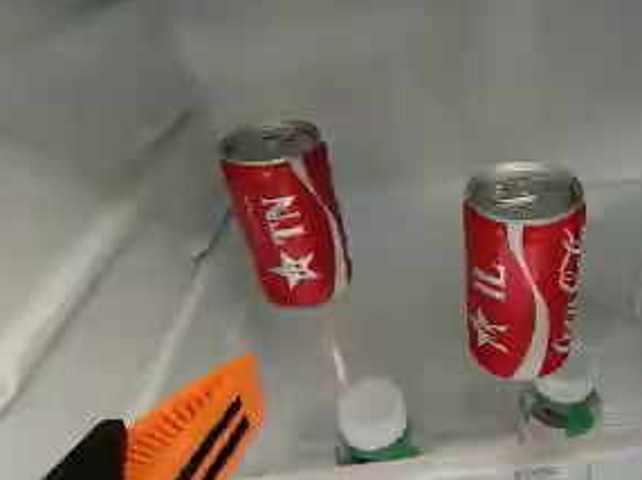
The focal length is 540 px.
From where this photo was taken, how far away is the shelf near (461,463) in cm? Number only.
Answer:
23.9
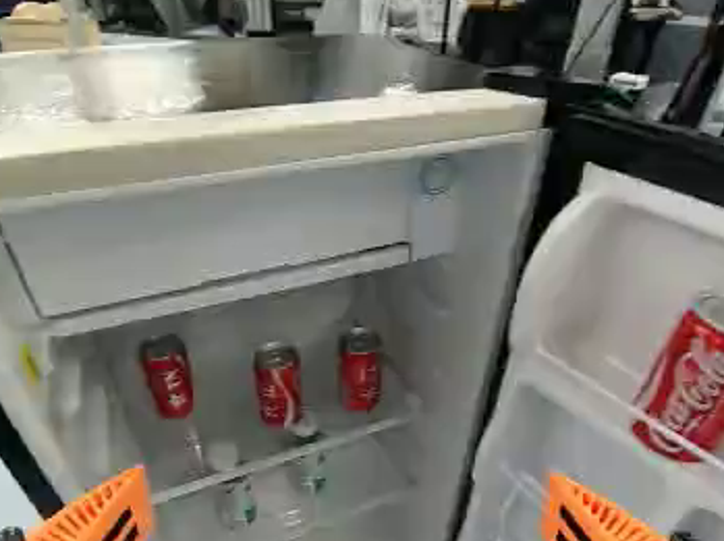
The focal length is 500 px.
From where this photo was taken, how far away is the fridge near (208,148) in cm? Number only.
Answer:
30.8
